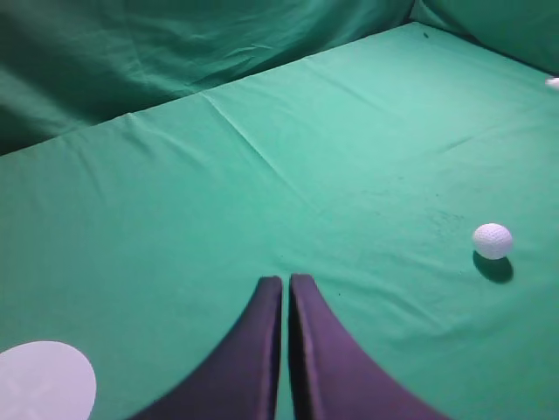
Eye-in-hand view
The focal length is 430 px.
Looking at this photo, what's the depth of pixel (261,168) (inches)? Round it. about 24 inches
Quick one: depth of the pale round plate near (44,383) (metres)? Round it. about 0.39 metres
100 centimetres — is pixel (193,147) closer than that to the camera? yes
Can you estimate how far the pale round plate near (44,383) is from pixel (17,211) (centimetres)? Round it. about 26 centimetres
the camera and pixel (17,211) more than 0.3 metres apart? yes
